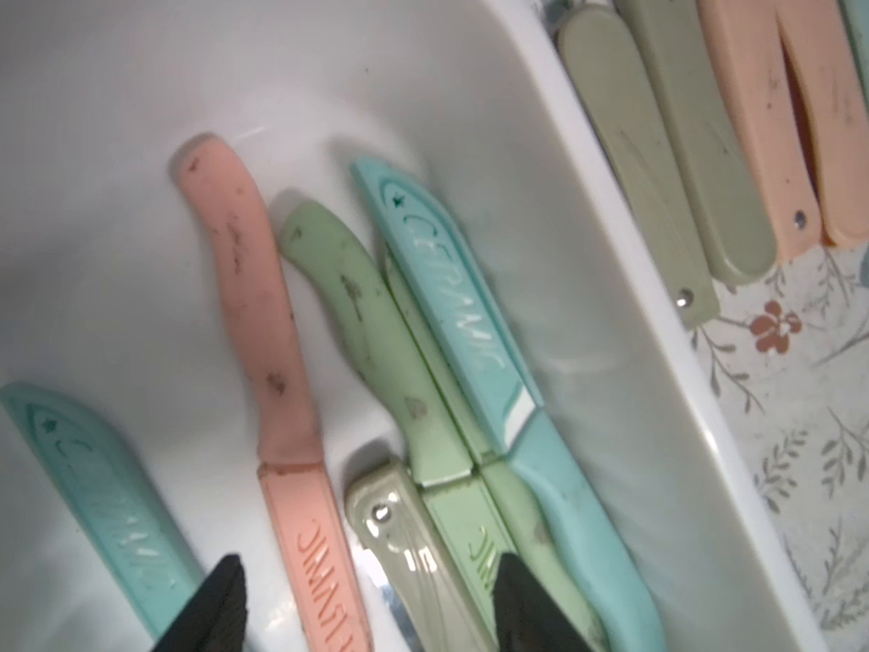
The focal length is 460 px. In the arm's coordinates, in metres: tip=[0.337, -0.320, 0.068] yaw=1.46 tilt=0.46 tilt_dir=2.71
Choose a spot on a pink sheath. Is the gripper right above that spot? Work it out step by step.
Pink sheath: pixel (326, 588)
Going straight down, the gripper lands at: (344, 491)
Offset right in the picture ≈ -0.005 m
Offset up in the picture ≈ -0.027 m
Picture right, in the arm's axes = (cos(yaw), sin(yaw)) = (cos(1.46), sin(1.46)) = (0.111, 0.994)
Picture up, in the arm's axes = (-sin(yaw), cos(yaw)) = (-0.994, 0.111)
Move = offset right * picture right + offset up * picture up = -0.005 * (0.111, 0.994) + (-0.027) * (-0.994, 0.111) = (0.026, -0.008) m
Goal = tip + move = (0.337, -0.320) + (0.026, -0.008) = (0.363, -0.328) m
Distance to move = sqrt(0.026^2 + (-0.008)^2) = 0.027 m
Lined up (within 0.02 m)? 0.027 >= 0.02, so no
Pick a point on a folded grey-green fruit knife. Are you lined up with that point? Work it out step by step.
Folded grey-green fruit knife: pixel (415, 588)
Going straight down, the gripper lands at: (344, 491)
Offset right in the picture ≈ 0.021 m
Offset up in the picture ≈ -0.030 m
Picture right, in the arm's axes = (cos(yaw), sin(yaw)) = (cos(1.46), sin(1.46)) = (0.111, 0.994)
Picture up, in the arm's axes = (-sin(yaw), cos(yaw)) = (-0.994, 0.111)
Move = offset right * picture right + offset up * picture up = 0.021 * (0.111, 0.994) + (-0.030) * (-0.994, 0.111) = (0.032, 0.018) m
Goal = tip + move = (0.337, -0.320) + (0.032, 0.018) = (0.369, -0.302) m
Distance to move = sqrt(0.032^2 + 0.018^2) = 0.037 m
Lined up (within 0.02 m)? 0.037 >= 0.02, so no
